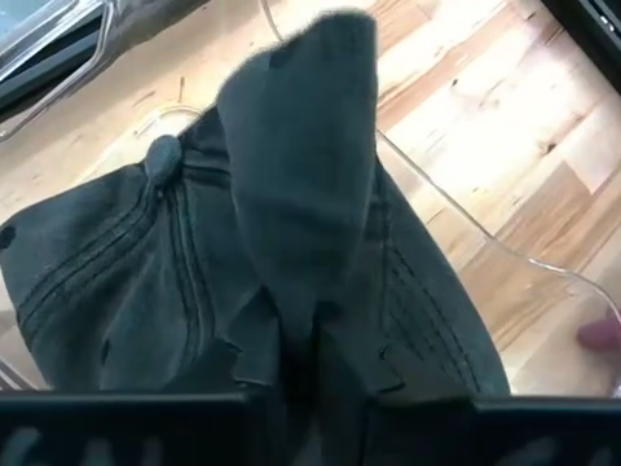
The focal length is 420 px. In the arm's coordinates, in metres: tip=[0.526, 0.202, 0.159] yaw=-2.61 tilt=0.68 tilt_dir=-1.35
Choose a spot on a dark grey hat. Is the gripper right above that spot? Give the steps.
Dark grey hat: at (272, 285)
Spot straight below the gripper: (225, 338)
Gap right in the image ≈ -0.011 m (as if seen from straight overhead; perspective puts the point's pixel right of the landing spot)
Gap up in the image ≈ 0.004 m
Image right, in the arm's axes = (cos(yaw), sin(yaw)) = (cos(-2.61), sin(-2.61)) = (-0.862, -0.507)
Image up, in the arm's axes = (-sin(yaw), cos(yaw)) = (0.507, -0.862)
Move = gap right × image right + gap up × image up = -0.011 × (-0.862, -0.507) + 0.004 × (0.507, -0.862) = (0.012, 0.002) m
Target = tip + move = (0.526, 0.202) + (0.012, 0.002) = (0.538, 0.204) m
Distance to move = √(0.012² + 0.002²) = 0.012 m
Lined up (within 0.02 m)? 0.012 < 0.02, so yes
